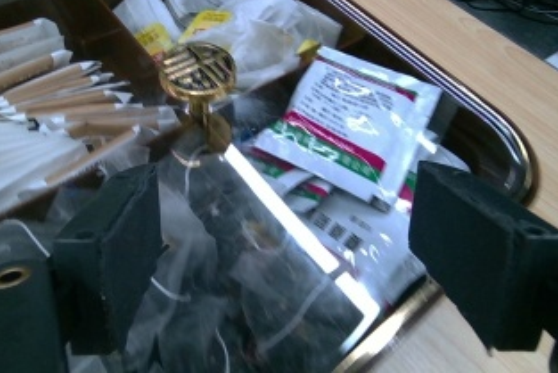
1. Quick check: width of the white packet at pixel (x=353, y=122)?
about 0.066 metres
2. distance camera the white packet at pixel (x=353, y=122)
about 0.194 metres
